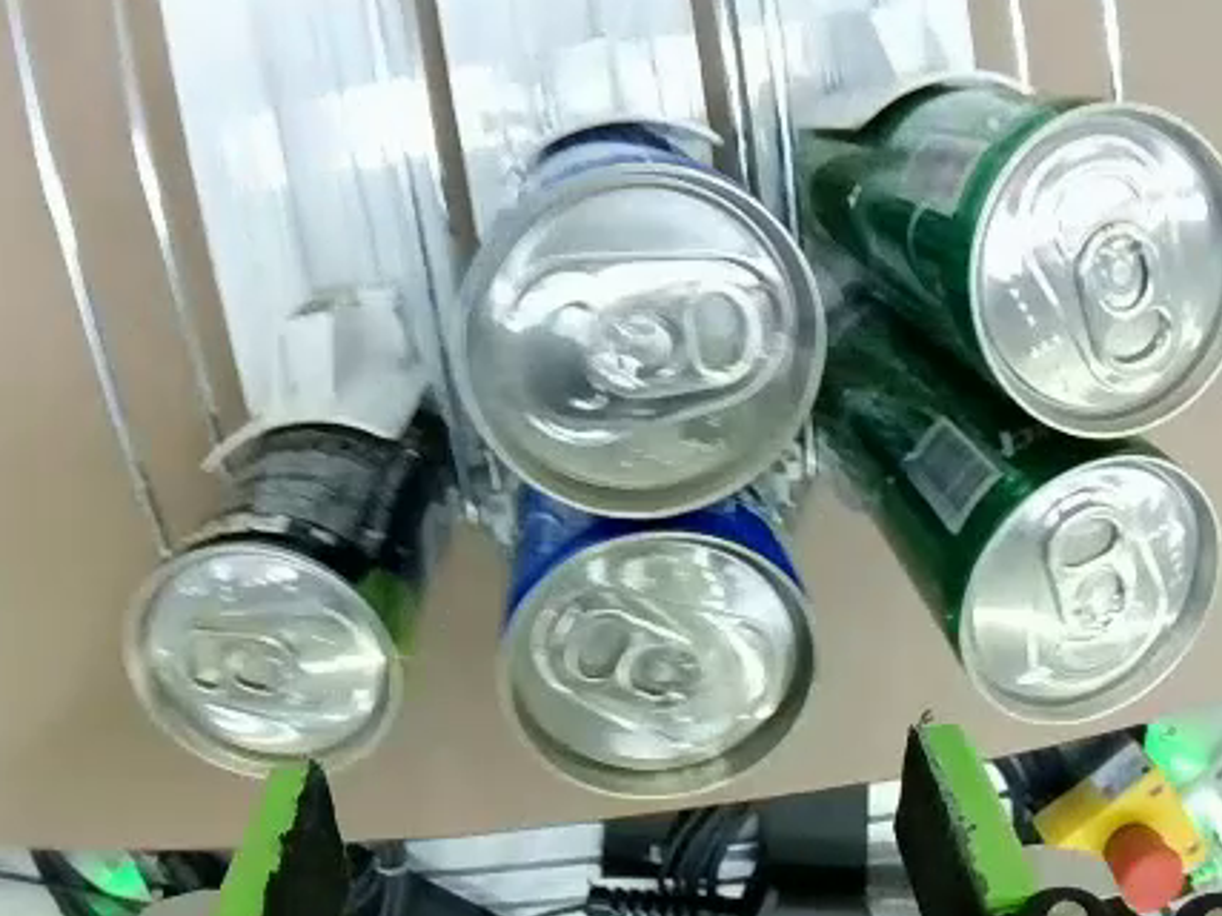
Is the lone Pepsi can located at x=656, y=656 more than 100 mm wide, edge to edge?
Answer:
No
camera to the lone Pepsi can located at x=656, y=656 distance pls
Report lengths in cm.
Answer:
About 16.1 cm
